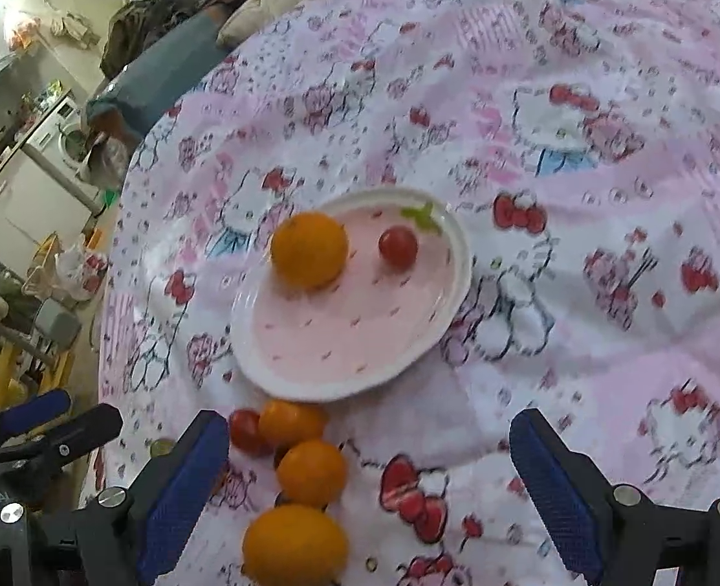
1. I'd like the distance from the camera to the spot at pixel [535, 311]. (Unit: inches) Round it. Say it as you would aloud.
Nine inches.
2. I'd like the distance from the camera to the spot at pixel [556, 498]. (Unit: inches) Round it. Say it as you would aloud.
Three inches.
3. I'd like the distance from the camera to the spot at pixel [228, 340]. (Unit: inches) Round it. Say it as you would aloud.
Thirteen inches.
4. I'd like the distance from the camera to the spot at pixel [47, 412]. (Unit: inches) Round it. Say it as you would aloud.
Eight inches.
